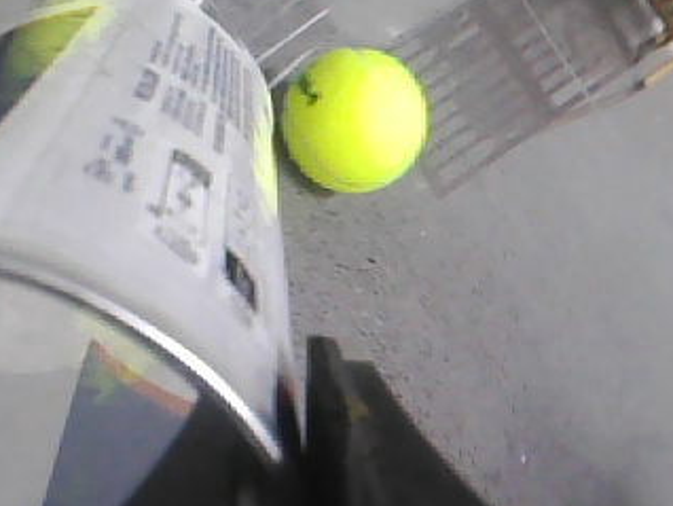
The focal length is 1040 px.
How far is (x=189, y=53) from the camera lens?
180 mm

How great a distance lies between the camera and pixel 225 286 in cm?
11.8

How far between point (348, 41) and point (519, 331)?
0.632 feet

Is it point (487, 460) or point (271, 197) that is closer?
point (271, 197)

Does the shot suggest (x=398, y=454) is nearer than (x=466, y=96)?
Yes

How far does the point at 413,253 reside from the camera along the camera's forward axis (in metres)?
0.54

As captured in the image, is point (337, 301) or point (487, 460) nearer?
point (337, 301)

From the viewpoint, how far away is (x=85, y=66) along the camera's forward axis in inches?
6.07

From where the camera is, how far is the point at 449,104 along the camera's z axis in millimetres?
683

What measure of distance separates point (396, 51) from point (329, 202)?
195 mm

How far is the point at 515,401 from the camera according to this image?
21.66 inches

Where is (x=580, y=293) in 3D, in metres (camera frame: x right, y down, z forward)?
(0.164, 0.026, 0.709)

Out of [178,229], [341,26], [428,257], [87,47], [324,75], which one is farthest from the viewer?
[341,26]

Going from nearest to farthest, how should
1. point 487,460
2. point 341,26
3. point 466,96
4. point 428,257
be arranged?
point 487,460, point 428,257, point 341,26, point 466,96

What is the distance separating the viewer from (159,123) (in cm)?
14.3

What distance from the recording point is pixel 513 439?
0.53m

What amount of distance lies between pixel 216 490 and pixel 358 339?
365 mm

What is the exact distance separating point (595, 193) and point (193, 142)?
2.467 feet

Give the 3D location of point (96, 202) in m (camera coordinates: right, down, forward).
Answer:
(-0.026, -0.006, 0.113)

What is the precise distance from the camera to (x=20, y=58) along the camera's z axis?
0.512 ft

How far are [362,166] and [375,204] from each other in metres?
0.07

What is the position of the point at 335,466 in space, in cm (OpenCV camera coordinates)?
(0.0, 2.0, 9.8)

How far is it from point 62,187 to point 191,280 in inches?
0.69
